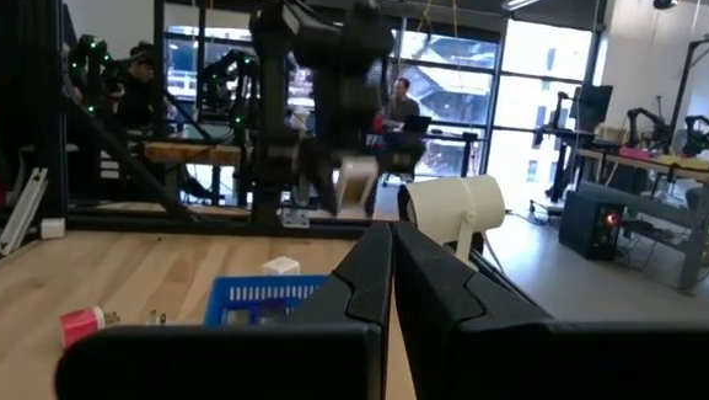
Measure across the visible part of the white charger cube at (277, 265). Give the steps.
Physical size ≈ 5.0 cm
Edges: (263, 265), (299, 265)
Size in pixels = 299 - 263 = 36 px
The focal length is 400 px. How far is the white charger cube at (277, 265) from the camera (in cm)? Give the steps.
Distance from the camera = focal length · physical size / size in pixels = 400 · 5.0 / 36 = 55.6 cm
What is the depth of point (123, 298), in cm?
49.7
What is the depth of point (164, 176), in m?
1.69
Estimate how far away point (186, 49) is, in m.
3.51
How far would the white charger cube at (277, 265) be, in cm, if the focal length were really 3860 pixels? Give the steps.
Distance from the camera = focal length · physical size / size in pixels = 3860 · 5.0 / 36 = 536.1 cm
